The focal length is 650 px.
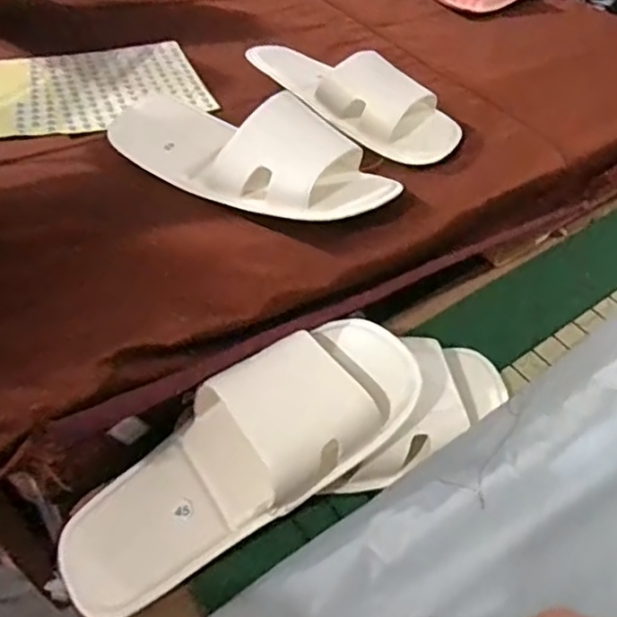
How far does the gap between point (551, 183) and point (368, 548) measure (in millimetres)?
394

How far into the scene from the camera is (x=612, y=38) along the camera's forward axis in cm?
85.3

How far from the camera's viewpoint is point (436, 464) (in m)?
0.51

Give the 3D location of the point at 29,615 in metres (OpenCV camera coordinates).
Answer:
(-0.431, 0.469, 1.109)

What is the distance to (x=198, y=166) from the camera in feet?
1.94

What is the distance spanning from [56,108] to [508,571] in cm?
58.6

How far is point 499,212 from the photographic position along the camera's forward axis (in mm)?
620

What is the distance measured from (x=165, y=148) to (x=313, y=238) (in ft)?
0.55

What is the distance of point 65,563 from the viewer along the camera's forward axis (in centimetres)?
47.5

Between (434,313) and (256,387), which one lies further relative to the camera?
(434,313)

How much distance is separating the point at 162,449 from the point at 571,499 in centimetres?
31.7

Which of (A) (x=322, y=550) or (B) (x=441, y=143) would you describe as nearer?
(A) (x=322, y=550)

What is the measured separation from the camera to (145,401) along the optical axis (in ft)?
1.48

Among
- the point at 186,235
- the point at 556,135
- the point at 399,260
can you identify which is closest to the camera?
the point at 186,235

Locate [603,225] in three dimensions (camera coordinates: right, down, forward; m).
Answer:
(0.357, -0.101, 0.754)

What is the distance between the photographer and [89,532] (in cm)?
48.6

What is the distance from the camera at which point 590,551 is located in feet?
1.63

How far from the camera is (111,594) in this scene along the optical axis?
45.9 cm

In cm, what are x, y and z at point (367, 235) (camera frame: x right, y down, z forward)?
(5.4, -6.7, 57.3)

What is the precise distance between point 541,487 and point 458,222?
0.24m

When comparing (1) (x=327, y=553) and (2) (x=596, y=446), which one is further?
(2) (x=596, y=446)

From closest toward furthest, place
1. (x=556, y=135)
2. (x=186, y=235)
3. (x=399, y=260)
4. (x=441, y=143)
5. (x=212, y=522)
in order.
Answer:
(x=212, y=522) → (x=186, y=235) → (x=399, y=260) → (x=441, y=143) → (x=556, y=135)

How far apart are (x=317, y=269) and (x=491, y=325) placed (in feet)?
0.65
